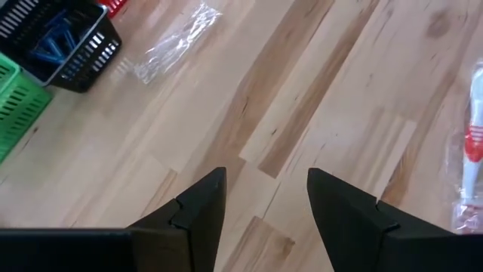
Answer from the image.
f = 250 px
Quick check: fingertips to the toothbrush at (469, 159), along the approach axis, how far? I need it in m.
About 0.096 m.

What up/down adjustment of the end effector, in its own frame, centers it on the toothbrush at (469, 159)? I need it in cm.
You'd move 3.4 cm down.

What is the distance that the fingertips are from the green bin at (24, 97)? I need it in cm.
About 33.2 cm straight-line.

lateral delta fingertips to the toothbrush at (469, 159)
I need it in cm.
18.6 cm right or so.

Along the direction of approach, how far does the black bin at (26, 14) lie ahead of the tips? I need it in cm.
Looks like 27.1 cm.

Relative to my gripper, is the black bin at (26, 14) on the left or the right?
Left, no doubt.

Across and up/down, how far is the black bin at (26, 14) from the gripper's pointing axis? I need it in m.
Move 0.308 m left and 0.101 m up.

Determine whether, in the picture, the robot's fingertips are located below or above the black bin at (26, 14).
The robot's fingertips appear below the black bin at (26, 14) in the picture.

